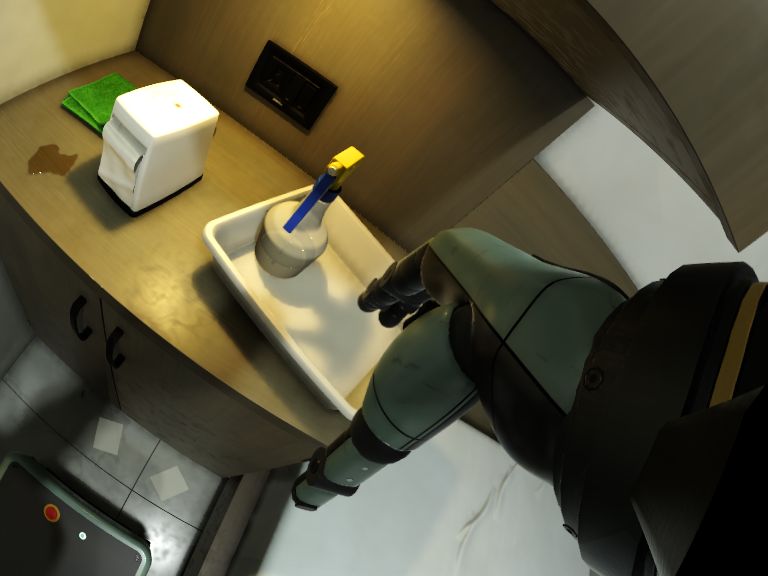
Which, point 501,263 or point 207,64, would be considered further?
point 207,64

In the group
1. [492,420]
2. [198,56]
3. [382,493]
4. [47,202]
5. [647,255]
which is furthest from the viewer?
[382,493]

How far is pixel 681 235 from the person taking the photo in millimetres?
568

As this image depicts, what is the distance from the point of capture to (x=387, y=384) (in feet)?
0.32

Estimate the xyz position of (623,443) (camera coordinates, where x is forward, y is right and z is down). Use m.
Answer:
(0.037, 0.031, 0.020)

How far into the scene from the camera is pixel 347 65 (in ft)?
1.77

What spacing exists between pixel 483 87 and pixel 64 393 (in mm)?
1447

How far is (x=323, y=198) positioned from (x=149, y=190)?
9.84 inches

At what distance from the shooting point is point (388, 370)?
3.82 inches

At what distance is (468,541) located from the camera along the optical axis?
883 mm

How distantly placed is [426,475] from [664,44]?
1072mm

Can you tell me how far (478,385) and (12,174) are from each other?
642 millimetres

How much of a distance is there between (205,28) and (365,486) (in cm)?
111.5

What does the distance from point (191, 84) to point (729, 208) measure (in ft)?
2.88

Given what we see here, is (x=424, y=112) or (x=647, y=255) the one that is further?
(x=647, y=255)

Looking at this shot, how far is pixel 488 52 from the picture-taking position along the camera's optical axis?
1.541 ft

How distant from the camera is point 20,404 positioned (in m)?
0.70

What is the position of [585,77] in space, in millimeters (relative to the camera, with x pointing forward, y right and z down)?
(315, 230, -240)

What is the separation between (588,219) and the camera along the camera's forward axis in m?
0.62

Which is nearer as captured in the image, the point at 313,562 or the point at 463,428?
the point at 313,562

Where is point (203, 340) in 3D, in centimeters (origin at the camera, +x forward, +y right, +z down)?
(41.4, -22.9, 6.7)

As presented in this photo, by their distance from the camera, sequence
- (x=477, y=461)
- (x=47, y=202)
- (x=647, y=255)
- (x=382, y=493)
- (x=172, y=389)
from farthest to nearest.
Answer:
(x=477, y=461) > (x=382, y=493) > (x=647, y=255) > (x=172, y=389) > (x=47, y=202)

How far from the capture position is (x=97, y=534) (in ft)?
1.77
